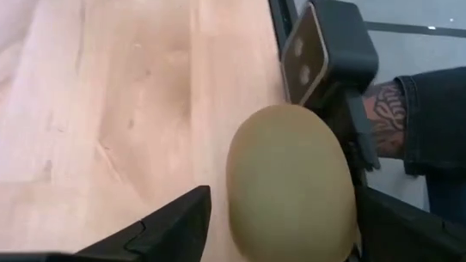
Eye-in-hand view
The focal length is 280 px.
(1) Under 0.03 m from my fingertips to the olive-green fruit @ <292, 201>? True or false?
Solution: True.
